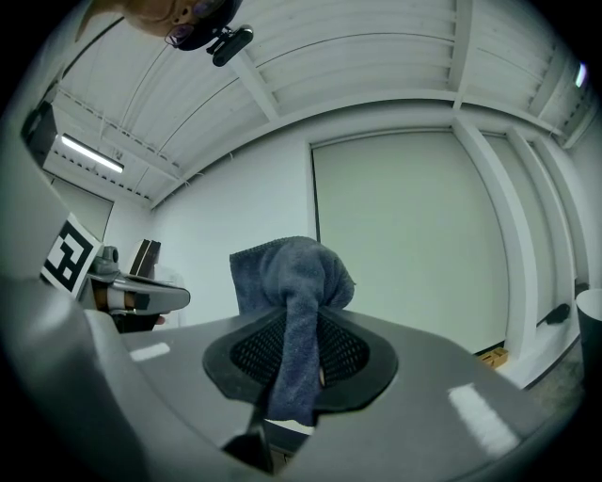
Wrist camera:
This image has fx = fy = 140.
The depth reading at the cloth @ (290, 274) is 0.099m.
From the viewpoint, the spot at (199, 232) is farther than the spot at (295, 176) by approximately 0.270m.
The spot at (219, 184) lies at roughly 1.385m from the camera.
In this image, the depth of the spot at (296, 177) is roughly 1.029m.
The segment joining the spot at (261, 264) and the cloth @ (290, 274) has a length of 0.034m.
